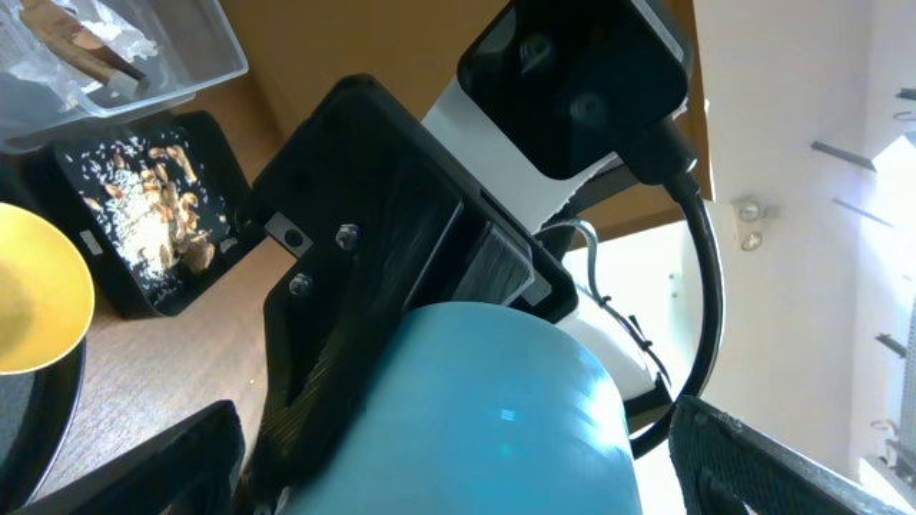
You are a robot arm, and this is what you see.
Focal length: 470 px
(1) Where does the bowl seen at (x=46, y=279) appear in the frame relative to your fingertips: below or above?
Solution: Above.
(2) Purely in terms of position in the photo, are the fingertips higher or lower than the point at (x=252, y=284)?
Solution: Lower.
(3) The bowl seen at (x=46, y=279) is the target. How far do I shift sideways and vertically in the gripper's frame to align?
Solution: Left 12.6 in; down 3.9 in.
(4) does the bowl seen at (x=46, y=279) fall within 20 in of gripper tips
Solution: Yes.
